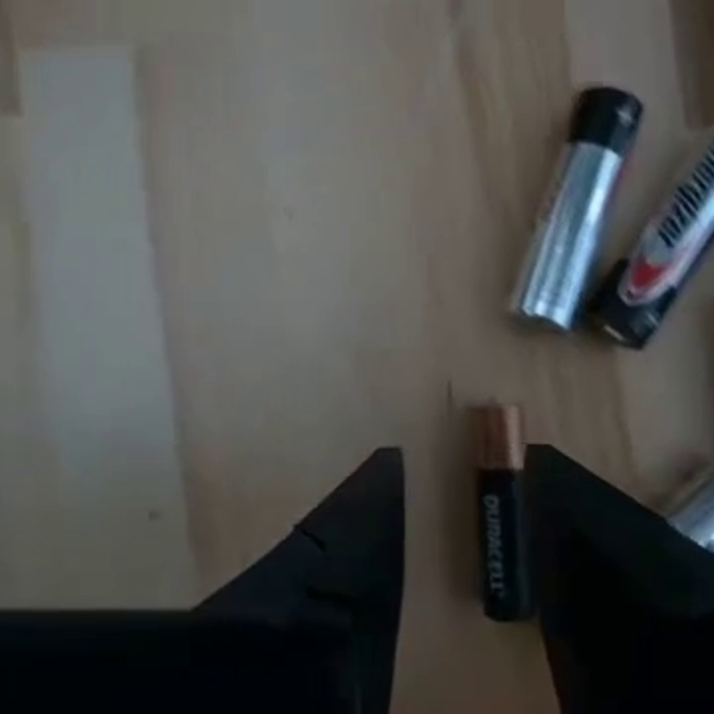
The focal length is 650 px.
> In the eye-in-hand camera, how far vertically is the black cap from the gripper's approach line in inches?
2.3 inches up
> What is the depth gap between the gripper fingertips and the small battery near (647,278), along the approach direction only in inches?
1.1 inches
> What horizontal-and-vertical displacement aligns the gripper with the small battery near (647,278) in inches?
1.6 inches right, 1.0 inches up
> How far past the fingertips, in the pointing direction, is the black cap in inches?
1.6 inches
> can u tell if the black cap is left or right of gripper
right
